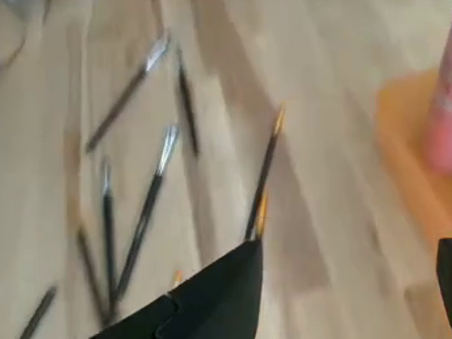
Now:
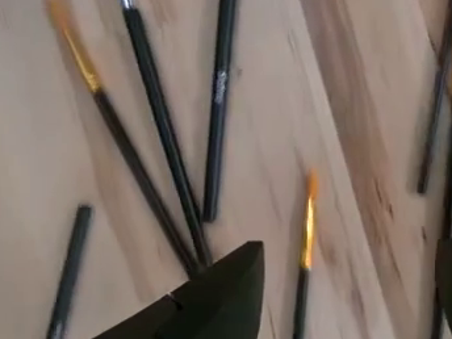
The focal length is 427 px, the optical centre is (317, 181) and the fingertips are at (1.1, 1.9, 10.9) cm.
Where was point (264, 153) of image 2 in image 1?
[157, 261]
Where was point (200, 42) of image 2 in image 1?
[136, 209]
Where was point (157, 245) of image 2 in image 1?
[87, 310]
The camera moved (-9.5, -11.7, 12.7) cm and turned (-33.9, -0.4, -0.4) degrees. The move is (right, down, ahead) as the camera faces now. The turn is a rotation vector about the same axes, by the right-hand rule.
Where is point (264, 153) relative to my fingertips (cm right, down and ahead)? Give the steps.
Match in image 1: (157, 261)
Lens distortion: small
Corrected for the turn = (157, 261) rotated by (33.9, 0.4, 0.4) degrees = (150, -4)
Disparity in y = -4 - 153 = -157 px
Pixels from centre = -4 - 181 = -185 px
Depth = (focal length * move down - pixels from centre * move ahead) / disparity = (427 * (-11.7) - (-185) * 12.7) / (-157) = (-4995.9 - (-2349.5)) / (-157) = -2646.4 / (-157) = 16.9 cm
Right of the camera = (x - centre x) * depth / focal length = (264 - 317) * 16.9 / 427 = -2.1 cm
Down from the camera = (y - centre y) * depth / focal length = (153 - 181) * 16.9 / 427 = -1.1 cm
From the fingertips = (right, down, depth) - fingertips = (-2.1, -1.1, 16.9) - (1.1, 1.9, 10.9) = (-3.2, -3.0, 6.0) cm
Between the fingers? no
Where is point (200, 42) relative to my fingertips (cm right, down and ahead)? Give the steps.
Match in image 1: (136, 209)
Lens distortion: small
Corrected for the turn = (136, 209) rotated by (33.9, 0.4, 0.4) degrees = (113, -68)
Disparity in y = -68 - 42 = -110 px
Pixels from centre = -68 - 181 = -249 px
Depth = (focal length * move down - pixels from centre * move ahead) / disparity = (427 * (-11.7) - (-249) * 12.7) / (-110) = (-4995.9 - (-3162.3)) / (-110) = -1833.6 / (-110) = 16.7 cm
Right of the camera = (x - centre x) * depth / focal length = (200 - 317) * 16.7 / 427 = -4.6 cm
Down from the camera = (y - centre y) * depth / focal length = (42 - 181) * 16.7 / 427 = -5.4 cm
From the fingertips = (right, down, depth) - fingertips = (-4.6, -5.4, 16.7) - (1.1, 1.9, 10.9) = (-5.7, -7.3, 5.8) cm
Between the fingers? no
